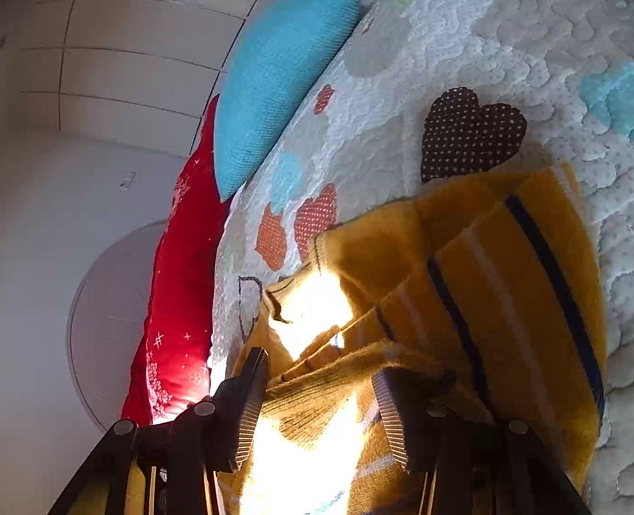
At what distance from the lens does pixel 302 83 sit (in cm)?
34.8

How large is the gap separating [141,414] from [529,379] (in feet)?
3.640

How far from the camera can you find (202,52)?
4.627ft

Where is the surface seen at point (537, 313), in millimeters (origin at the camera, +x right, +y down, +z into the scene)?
(72, 16, 71)

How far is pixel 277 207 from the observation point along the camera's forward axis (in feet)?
1.261

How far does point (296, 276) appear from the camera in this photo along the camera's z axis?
268 mm

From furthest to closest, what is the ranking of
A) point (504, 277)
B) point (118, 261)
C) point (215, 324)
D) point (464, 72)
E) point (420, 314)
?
point (118, 261)
point (215, 324)
point (464, 72)
point (420, 314)
point (504, 277)

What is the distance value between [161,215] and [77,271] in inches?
28.14

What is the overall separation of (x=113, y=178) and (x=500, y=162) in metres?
2.307

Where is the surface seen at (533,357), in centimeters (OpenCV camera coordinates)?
(7.1, 3.1, 6.9)

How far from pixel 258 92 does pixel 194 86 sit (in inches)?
70.35

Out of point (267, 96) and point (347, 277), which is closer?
point (347, 277)

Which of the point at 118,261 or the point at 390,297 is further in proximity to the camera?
the point at 118,261

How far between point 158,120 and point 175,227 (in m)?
1.700

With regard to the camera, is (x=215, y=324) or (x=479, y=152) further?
(x=215, y=324)

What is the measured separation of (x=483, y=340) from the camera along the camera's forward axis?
87 millimetres

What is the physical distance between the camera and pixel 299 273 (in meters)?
0.260

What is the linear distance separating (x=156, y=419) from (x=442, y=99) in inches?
30.30

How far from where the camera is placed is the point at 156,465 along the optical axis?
51 millimetres

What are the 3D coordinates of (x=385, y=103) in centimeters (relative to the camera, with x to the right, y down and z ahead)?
(5.6, -12.8, 20.5)

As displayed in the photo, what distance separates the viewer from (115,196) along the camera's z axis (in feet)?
5.291

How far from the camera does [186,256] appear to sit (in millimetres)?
657

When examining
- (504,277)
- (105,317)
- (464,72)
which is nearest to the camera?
(504,277)
